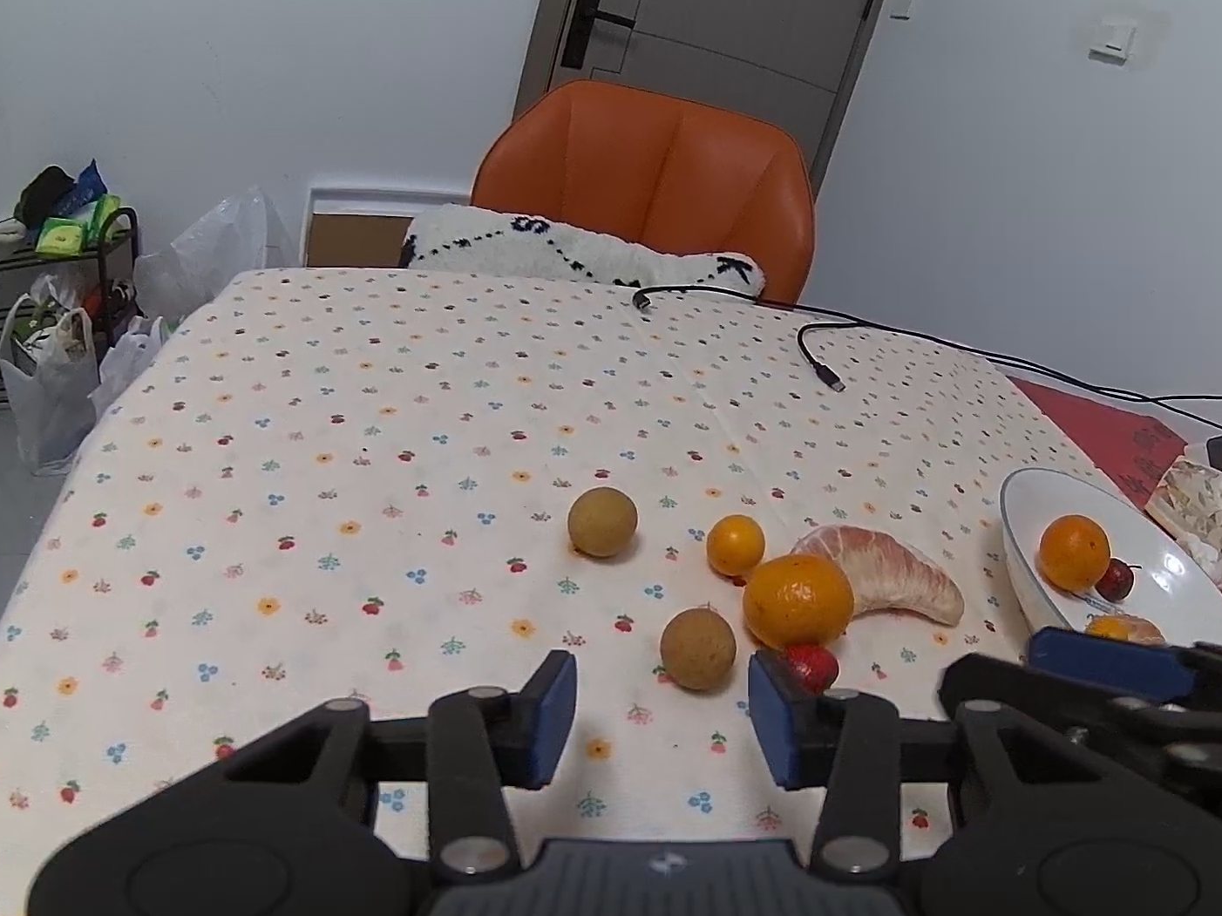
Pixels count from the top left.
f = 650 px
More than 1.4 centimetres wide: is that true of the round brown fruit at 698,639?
Yes

